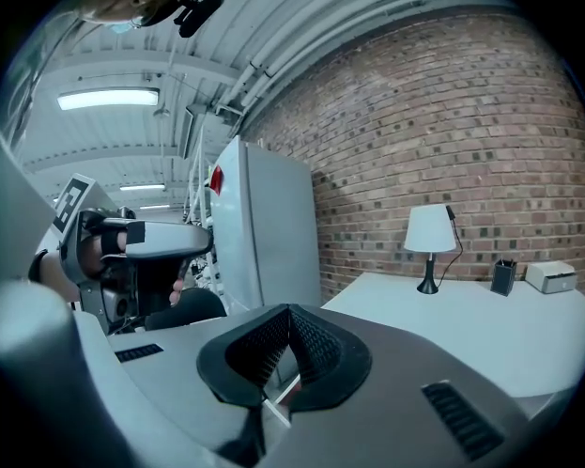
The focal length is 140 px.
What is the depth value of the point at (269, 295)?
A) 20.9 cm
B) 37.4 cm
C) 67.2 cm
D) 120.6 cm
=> C
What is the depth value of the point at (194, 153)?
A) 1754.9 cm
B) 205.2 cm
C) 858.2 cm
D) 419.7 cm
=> B
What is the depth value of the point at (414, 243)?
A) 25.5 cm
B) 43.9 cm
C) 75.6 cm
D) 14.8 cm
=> B
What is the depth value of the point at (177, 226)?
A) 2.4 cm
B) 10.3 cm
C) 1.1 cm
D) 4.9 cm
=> B
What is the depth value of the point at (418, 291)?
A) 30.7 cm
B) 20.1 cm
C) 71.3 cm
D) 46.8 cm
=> D
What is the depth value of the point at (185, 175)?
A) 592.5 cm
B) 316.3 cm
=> B
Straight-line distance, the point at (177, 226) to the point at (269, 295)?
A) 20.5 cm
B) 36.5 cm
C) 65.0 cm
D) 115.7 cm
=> C
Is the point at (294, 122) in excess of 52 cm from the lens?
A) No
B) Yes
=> B
